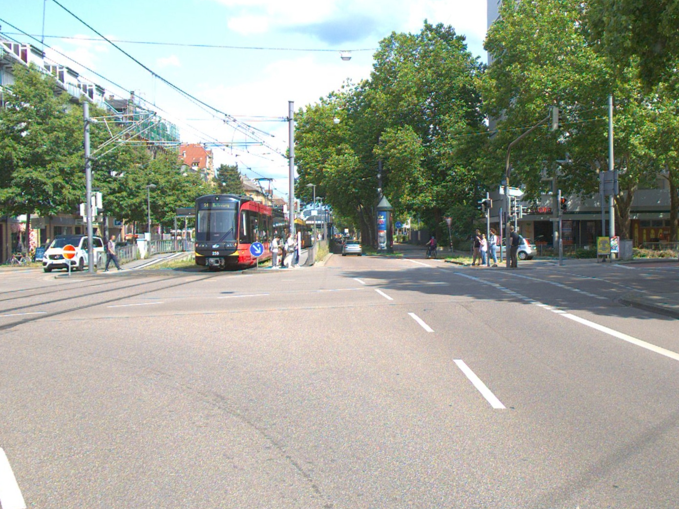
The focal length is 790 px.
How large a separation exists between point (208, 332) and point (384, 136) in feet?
209

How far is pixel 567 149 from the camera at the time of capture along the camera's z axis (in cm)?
5677

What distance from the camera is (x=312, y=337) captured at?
12.6 meters

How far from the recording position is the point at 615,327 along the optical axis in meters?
13.9

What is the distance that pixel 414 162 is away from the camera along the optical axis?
2979 inches

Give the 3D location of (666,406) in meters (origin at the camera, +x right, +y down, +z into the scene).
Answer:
(3.13, 1.39, 7.38)

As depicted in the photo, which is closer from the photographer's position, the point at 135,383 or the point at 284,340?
the point at 135,383

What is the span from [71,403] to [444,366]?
446cm

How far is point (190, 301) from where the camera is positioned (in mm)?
19950

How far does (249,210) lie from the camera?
38.3m

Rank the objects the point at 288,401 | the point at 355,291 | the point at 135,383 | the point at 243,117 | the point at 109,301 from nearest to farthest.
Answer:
the point at 288,401 → the point at 135,383 → the point at 109,301 → the point at 355,291 → the point at 243,117

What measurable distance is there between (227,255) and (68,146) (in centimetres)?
2763

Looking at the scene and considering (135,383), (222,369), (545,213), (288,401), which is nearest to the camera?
(288,401)

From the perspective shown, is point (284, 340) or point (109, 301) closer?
point (284, 340)

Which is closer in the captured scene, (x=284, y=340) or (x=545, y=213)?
(x=284, y=340)

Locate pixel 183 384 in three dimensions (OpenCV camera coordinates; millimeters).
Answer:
(-1687, 1349, 8744)

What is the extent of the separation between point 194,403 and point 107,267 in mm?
33406

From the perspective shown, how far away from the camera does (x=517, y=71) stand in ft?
164

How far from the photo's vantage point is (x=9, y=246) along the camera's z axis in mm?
66186

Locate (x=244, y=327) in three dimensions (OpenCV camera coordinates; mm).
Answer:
(-1679, 1225, 14148)

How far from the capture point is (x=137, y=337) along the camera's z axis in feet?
42.0

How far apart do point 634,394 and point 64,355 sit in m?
7.35

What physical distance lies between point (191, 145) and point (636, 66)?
75.3ft
